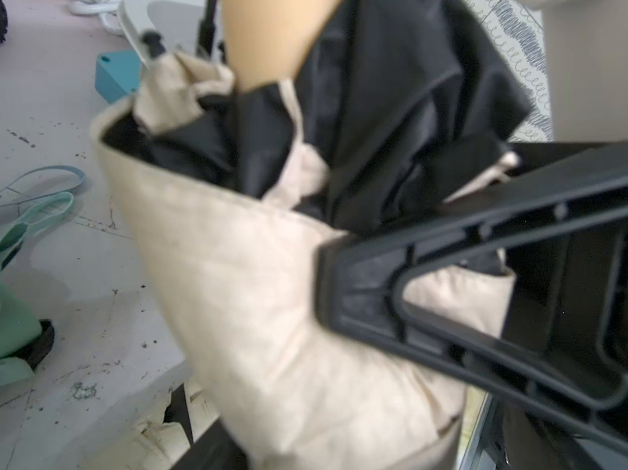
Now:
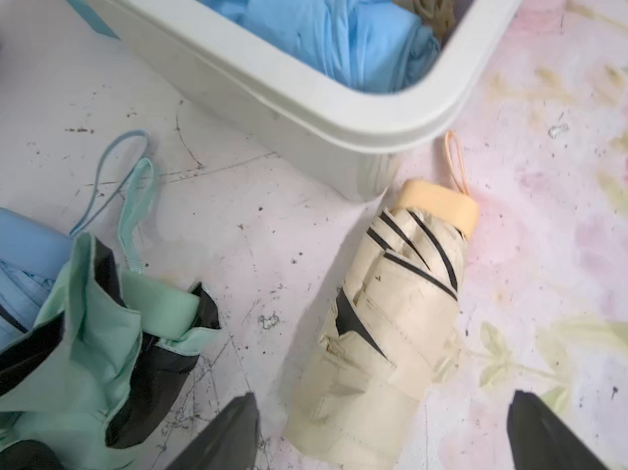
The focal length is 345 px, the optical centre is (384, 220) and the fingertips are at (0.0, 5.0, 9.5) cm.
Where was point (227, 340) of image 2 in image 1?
[24, 392]
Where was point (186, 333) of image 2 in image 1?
[3, 358]
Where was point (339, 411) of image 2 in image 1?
out of view
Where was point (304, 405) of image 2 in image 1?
out of view
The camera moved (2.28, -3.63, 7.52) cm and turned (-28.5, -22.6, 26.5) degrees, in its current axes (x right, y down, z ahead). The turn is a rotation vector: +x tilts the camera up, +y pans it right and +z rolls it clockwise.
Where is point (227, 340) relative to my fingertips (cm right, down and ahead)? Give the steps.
Match in image 1: (24, 392)
Lens distortion: small
With the camera's turn undone = (24, 392) rotated by (28.5, 22.6, -26.5) degrees = (300, 265)
Shift in y = 265 - 340 = -75 px
Pixels from centre = 265 - 220 = 45 px
Depth = (focal length * move down - pixels from centre * move ahead) / shift = (345 * (-3.63) - 45 * 7.52) / (-75) = (-1252.35 - 338.4) / (-75) = -1590.75 / (-75) = 21.2 cm
Right of the camera ≈ -9.6 cm
Down from the camera ≈ 6.9 cm
From the fingertips = (right, down, depth) - fingertips = (-9.6, 6.9, 21.2) - (0.0, 5.0, 9.5) = (-9.6, 1.9, 11.7) cm
Between the fingers? no
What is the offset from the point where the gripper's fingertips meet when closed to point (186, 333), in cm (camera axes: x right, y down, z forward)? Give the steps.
Match in image 1: (3, 358)
Lens distortion: small
With the camera's turn undone = (3, 358) rotated by (28.5, 22.6, -26.5) degrees = (276, 252)
Shift in x = 276 - 186 = 90 px
Pixels from centre = 276 - 384 = -108 px
Depth = (focal length * move right - pixels from centre * move ahead) / shift = (345 * 2.28 - (-108) * 7.52) / 90 = (786.6 - (-812.16)) / 90 = 1598.76 / 90 = 17.8 cm
Right of the camera ≈ -10.2 cm
Down from the camera ≈ 5.5 cm
From the fingertips = (right, down, depth) - fingertips = (-10.2, 5.5, 17.8) - (0.0, 5.0, 9.5) = (-10.2, 0.5, 8.3) cm
Between the fingers? no
